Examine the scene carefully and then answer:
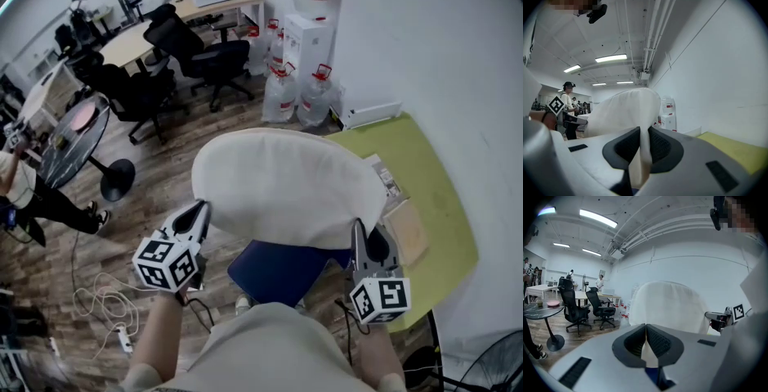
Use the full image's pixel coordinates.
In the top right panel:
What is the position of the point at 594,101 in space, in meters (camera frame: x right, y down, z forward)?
(-5.029, 0.391, 4.991)

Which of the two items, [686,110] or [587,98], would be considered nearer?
[686,110]

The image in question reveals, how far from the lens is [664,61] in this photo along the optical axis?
6.092 feet

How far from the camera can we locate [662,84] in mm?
2276

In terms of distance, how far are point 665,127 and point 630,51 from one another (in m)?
3.388

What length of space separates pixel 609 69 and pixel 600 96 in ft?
10.286

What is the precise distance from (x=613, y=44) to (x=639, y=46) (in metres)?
1.134

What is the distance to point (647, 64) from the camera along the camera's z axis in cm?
261.4

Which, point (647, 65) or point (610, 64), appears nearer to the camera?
point (647, 65)

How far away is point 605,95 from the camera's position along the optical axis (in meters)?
5.331

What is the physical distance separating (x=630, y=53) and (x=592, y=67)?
251.4 centimetres

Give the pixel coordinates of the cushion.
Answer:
(625,109)

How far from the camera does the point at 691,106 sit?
3.145 feet

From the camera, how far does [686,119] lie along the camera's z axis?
1062 mm

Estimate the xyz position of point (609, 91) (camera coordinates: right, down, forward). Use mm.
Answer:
(-3471, -654, 5453)

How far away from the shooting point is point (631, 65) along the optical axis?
345.8 cm

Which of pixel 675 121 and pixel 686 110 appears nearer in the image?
pixel 686 110

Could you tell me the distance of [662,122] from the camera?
157.6cm
